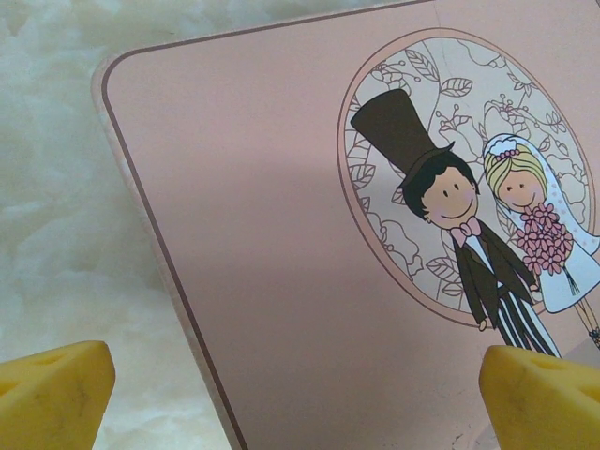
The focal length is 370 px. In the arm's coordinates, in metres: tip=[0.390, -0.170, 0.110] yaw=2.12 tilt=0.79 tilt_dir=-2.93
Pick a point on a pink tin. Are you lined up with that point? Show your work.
Pink tin: pixel (281, 234)
Going straight down, the gripper lands at: (286, 360)
Gap right in the picture ≈ -0.003 m
Gap up in the picture ≈ 0.036 m
Picture right, in the arm's axes = (cos(yaw), sin(yaw)) = (cos(2.12), sin(2.12)) = (-0.522, 0.853)
Picture up, in the arm's axes = (-sin(yaw), cos(yaw)) = (-0.853, -0.522)
Move = gap right × picture right + gap up × picture up = -0.003 × (-0.522, 0.853) + 0.036 × (-0.853, -0.522) = (-0.029, -0.021) m
New position = tip + move = (0.390, -0.170) + (-0.029, -0.021) = (0.361, -0.191) m
Distance to move = √((-0.029)² + (-0.021)²) = 0.036 m
Lined up (within 0.02 m)? 0.036 ≥ 0.02, so no
